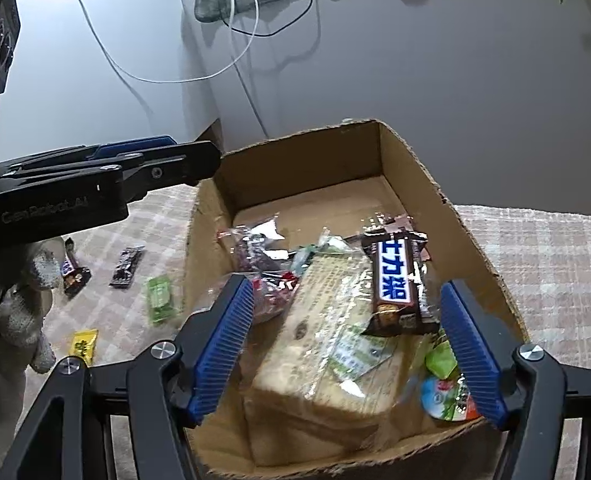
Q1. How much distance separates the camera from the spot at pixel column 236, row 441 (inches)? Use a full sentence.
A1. The distance between the lens and the spot at pixel column 236, row 441 is 6.9 in.

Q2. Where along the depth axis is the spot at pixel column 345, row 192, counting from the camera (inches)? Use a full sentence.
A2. By my estimate, the spot at pixel column 345, row 192 is 12.5 in from the camera.

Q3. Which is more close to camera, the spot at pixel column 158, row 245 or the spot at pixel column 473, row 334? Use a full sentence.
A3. Between the spot at pixel column 158, row 245 and the spot at pixel column 473, row 334, the one closer to the camera is the spot at pixel column 473, row 334.

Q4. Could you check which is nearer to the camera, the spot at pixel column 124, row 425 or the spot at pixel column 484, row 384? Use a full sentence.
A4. Of the spot at pixel column 124, row 425 and the spot at pixel column 484, row 384, the shallower in depth is the spot at pixel column 484, row 384.

